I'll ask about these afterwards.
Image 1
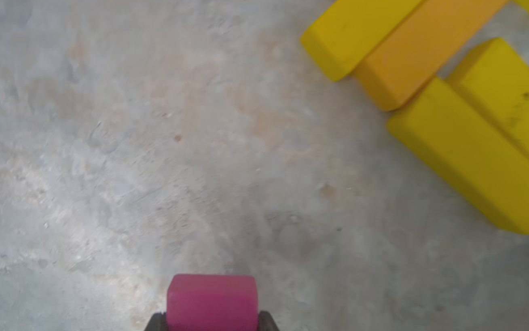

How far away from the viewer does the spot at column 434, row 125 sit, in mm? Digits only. 165
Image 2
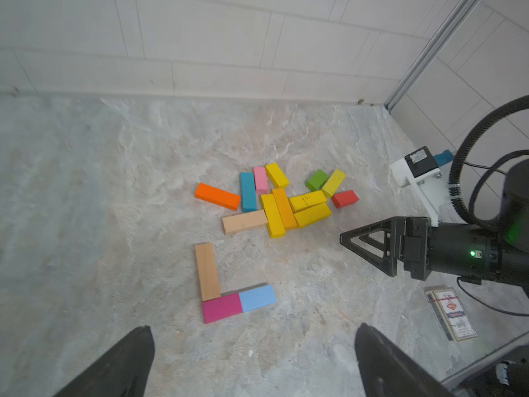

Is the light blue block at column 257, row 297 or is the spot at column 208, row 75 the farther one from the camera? spot at column 208, row 75
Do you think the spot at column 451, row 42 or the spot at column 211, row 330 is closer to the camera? spot at column 211, row 330
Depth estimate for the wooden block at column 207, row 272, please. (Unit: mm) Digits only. 350
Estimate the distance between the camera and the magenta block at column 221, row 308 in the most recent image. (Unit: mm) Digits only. 327
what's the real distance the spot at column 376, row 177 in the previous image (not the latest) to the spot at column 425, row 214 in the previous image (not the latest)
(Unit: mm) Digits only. 36
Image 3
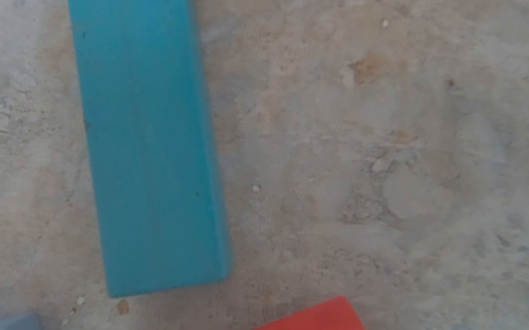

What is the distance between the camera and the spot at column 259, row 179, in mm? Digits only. 109
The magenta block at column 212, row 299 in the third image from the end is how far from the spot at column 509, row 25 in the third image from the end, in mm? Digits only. 225
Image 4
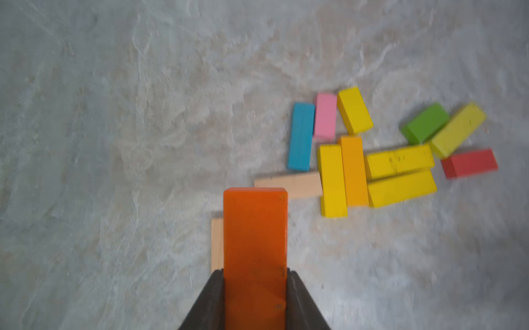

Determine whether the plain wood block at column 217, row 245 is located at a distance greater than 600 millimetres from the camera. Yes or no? No
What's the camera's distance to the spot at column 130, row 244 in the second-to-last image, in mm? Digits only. 95
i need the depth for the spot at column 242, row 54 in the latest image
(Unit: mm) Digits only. 280
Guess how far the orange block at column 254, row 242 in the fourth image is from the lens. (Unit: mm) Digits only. 79
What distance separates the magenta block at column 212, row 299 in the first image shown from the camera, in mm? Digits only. 80
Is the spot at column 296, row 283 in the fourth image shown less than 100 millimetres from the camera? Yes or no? Yes
